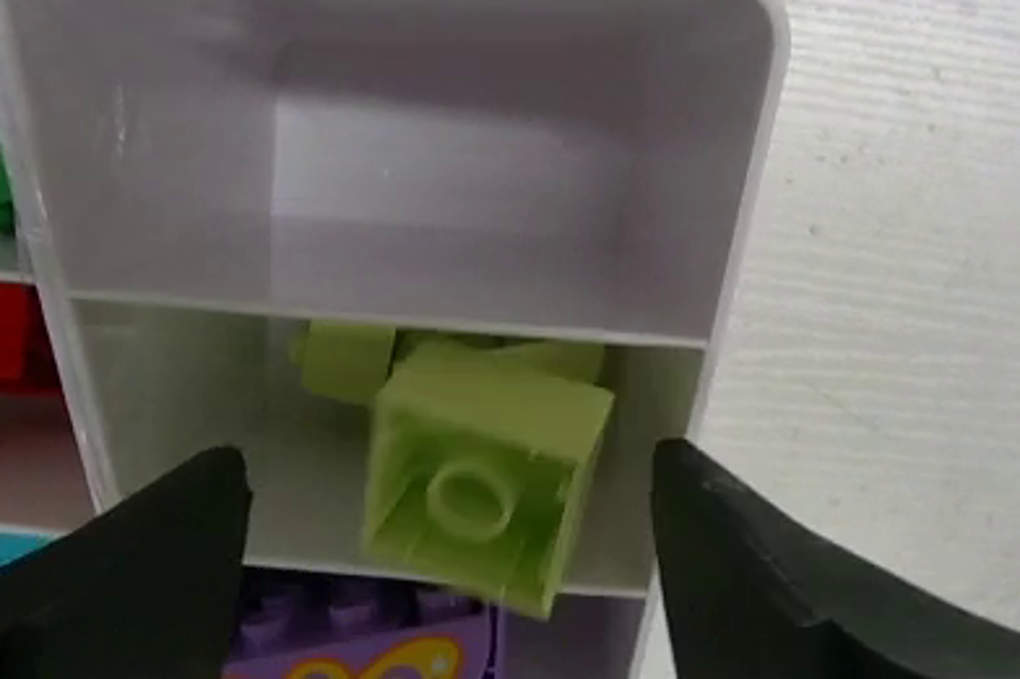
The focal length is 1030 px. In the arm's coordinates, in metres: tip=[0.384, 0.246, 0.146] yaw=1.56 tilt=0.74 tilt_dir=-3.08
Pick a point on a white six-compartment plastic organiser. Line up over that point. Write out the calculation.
White six-compartment plastic organiser: at (261, 136)
Going straight down, the gripper lands at: (496, 344)
Offset right in the image ≈ -0.054 m
Offset up in the image ≈ 0.052 m
Image right, in the arm's axes = (cos(yaw), sin(yaw)) = (cos(1.56), sin(1.56)) = (0.011, 1.000)
Image up, in the arm's axes = (-sin(yaw), cos(yaw)) = (-1.000, 0.011)
Move = offset right × image right + offset up × image up = -0.054 × (0.011, 1.000) + 0.052 × (-1.000, 0.011) = (-0.053, -0.053) m
Target = tip + move = (0.384, 0.246) + (-0.053, -0.053) = (0.331, 0.193) m
Length of the move = √((-0.053)² + (-0.053)²) = 0.075 m
Lined up before moving (within 0.02 m)? 0.075 ≥ 0.02, so no
